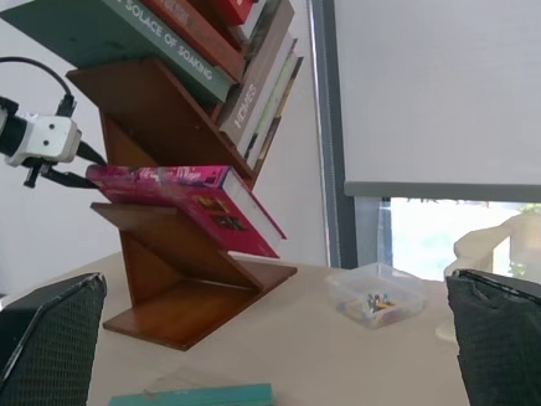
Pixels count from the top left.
Input: How far would I have to move to get from the reddish-brown wooden bookshelf at (176, 275) to point (205, 325) in a straight line? Round it. Say it as you would aloud.
Output: eighteen centimetres
Input: Which is closer to where the photo was taken from, the reddish-brown wooden bookshelf at (176, 275) or point (11, 385)?
Output: point (11, 385)
Input: Find out if point (205, 325) is farther than 30 centimetres from the camera
True or false?
Output: true
Input: Less than 31 centimetres between the lens and point (118, 30)? True or false?
Output: false
